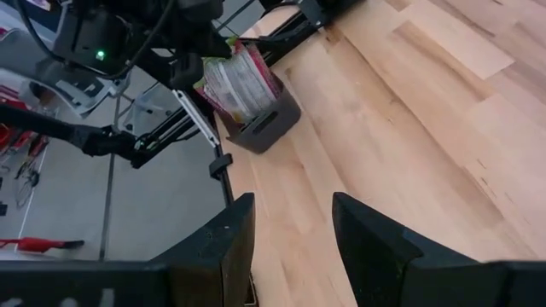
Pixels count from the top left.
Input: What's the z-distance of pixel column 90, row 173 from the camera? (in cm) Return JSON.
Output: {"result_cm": 293.4}
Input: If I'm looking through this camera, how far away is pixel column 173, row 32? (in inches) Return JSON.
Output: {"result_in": 14.3}
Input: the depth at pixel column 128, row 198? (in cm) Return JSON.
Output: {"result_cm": 231.6}
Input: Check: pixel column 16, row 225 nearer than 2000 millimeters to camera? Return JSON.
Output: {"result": false}
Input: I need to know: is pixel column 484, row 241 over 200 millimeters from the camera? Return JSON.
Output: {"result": true}
